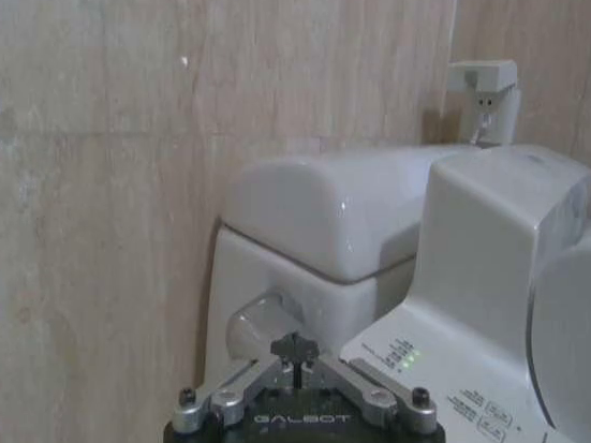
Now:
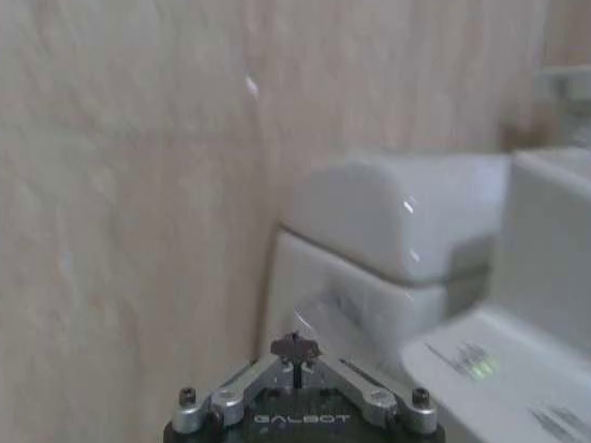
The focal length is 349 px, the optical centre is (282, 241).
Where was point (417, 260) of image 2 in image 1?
[353, 258]
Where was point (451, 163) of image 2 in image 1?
[380, 161]
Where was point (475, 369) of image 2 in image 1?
[402, 361]
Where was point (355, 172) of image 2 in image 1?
[294, 172]
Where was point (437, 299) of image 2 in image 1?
[369, 294]
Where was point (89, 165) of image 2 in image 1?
[6, 170]
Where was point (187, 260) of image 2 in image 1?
[124, 263]
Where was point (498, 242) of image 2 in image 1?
[420, 241]
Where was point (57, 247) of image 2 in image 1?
out of view
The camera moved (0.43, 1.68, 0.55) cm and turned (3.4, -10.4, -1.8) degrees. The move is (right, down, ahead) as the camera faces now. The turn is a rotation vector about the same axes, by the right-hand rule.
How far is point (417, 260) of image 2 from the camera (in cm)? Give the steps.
In image 1: (353, 258)
Lens distortion: small
With the camera's turn undone = (353, 258) rotated by (-3.4, 10.4, 1.8) degrees = (422, 284)
Shift in y = 284 - 260 = 24 px
Pixels from centre = 284 - 241 = 43 px
Depth = (focal length * move down - pixels from centre * move ahead) / shift = (349 * 1.68 - 43 * 0.55) / 24 = (586.32 - 23.65) / 24 = 562.67 / 24 = 23.4 cm
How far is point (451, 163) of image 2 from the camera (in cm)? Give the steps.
In image 1: (380, 161)
Lens distortion: small, but non-square pixels can throw off triangulation
Depth by eye ≈ 29.7 cm
